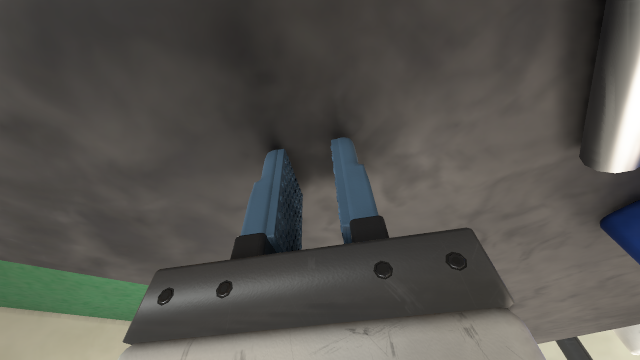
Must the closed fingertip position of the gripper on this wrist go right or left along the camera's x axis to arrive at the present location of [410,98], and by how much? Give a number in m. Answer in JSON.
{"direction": "right", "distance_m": 0.043}

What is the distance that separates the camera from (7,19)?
0.257ft

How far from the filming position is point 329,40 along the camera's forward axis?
0.283 ft

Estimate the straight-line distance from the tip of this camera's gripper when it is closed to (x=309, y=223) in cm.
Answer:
5.1

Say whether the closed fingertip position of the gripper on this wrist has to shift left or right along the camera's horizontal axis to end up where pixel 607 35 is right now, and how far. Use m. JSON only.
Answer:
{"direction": "right", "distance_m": 0.099}

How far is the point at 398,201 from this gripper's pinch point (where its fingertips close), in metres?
0.061

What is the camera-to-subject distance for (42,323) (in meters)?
2.432

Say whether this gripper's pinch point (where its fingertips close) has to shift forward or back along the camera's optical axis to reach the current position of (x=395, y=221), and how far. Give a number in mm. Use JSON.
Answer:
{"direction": "forward", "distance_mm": 37}

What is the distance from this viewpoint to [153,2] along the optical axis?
77 millimetres

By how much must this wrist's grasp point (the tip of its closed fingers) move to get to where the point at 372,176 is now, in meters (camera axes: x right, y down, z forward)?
(0.033, 0.003, 0.005)

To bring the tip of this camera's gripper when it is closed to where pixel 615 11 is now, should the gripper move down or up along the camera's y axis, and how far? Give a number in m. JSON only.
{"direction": "up", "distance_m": 0.047}

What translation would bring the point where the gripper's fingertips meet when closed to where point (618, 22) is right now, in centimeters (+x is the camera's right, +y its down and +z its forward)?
(9.6, -4.4, -5.8)

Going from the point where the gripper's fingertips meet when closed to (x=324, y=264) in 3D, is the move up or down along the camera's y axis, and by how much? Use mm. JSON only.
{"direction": "down", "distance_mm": 28}

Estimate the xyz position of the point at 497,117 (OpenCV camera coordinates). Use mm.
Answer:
(85, -30, 112)

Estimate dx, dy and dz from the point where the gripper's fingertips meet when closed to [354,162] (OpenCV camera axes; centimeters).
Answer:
(1.7, -0.2, -3.0)

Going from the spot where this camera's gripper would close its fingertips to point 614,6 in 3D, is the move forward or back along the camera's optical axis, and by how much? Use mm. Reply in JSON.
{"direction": "back", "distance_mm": 59}

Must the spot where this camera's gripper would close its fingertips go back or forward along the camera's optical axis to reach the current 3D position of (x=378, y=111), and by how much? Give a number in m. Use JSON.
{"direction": "back", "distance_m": 0.024}
